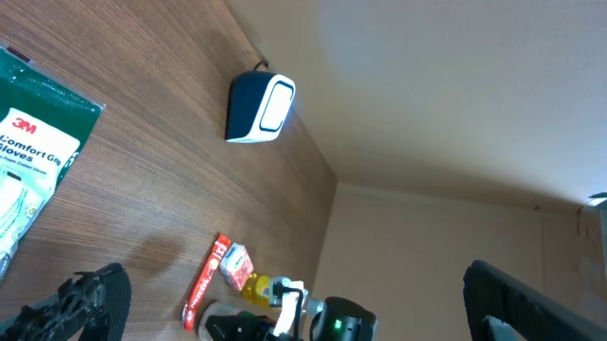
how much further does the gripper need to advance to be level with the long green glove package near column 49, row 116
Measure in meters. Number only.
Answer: 0.186
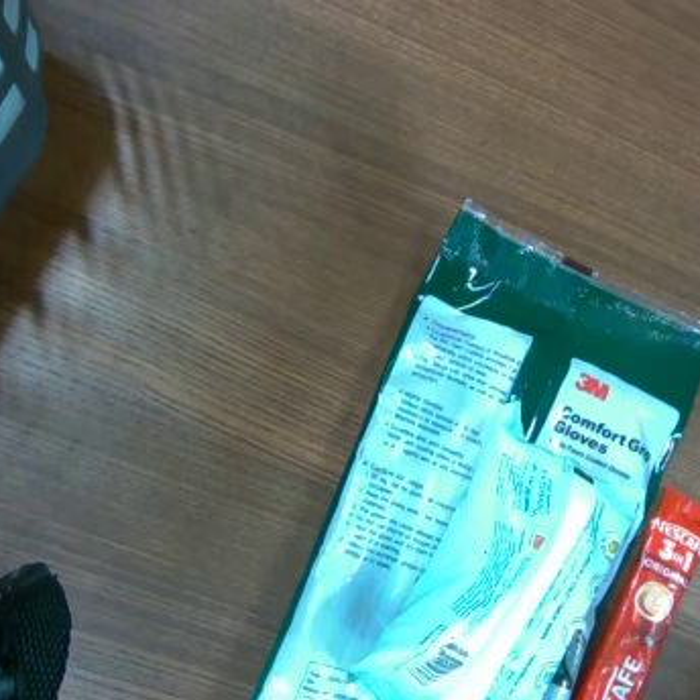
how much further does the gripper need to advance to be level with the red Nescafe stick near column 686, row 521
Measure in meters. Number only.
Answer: 0.172
